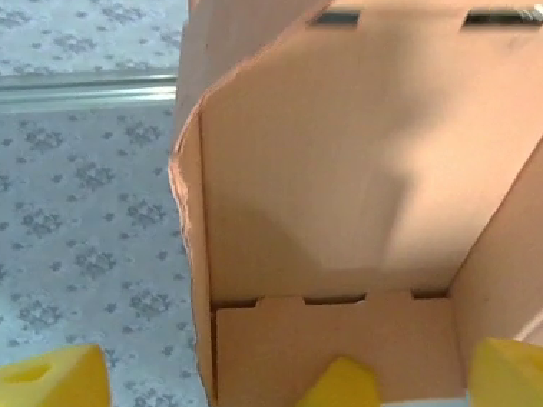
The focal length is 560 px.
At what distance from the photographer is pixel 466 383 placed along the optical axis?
0.22 m

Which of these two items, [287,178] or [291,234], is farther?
[291,234]

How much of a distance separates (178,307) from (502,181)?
581 mm

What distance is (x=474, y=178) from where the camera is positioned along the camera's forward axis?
0.550 feet

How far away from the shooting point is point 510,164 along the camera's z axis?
163 millimetres

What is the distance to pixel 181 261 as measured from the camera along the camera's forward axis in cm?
72.3

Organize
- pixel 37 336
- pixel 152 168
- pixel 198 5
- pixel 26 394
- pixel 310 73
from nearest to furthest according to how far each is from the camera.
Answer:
pixel 26 394 < pixel 198 5 < pixel 310 73 < pixel 37 336 < pixel 152 168

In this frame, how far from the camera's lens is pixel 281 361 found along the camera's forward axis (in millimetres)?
221

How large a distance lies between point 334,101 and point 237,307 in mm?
114

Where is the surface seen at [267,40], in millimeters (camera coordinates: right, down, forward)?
(-1, -28, 96)

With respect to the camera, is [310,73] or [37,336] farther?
[37,336]

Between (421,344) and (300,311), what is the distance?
5.1 cm

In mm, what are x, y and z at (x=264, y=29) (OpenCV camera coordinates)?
(-1, -31, 97)

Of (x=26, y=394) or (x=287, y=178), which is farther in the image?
(x=287, y=178)

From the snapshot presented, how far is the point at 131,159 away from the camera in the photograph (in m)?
0.76

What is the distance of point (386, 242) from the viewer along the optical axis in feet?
0.64

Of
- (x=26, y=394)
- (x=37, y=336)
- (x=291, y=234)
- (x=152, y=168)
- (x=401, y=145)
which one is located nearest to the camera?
(x=26, y=394)

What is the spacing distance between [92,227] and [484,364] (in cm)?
68.7

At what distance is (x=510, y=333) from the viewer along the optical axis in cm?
18.7

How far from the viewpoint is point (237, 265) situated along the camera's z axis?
0.20 metres

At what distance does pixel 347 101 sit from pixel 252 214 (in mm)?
53

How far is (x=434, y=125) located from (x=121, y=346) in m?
0.61

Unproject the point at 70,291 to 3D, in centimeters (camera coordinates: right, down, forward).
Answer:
(-24.4, 10.6, 69.7)
